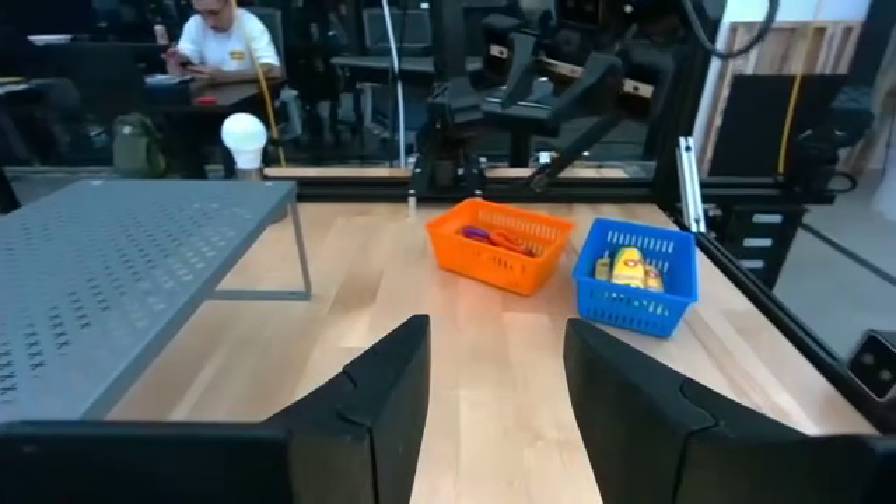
Prompt: Hey, is the orange plastic basket at (508, 270) more than 80 cm away from the gripper's fingertips if you measure in a straight line? (Y/N)
Response: N

Prompt: So in this frame, is the blue basket at (626, 307) off to the left or the right of the gripper?
Response: right

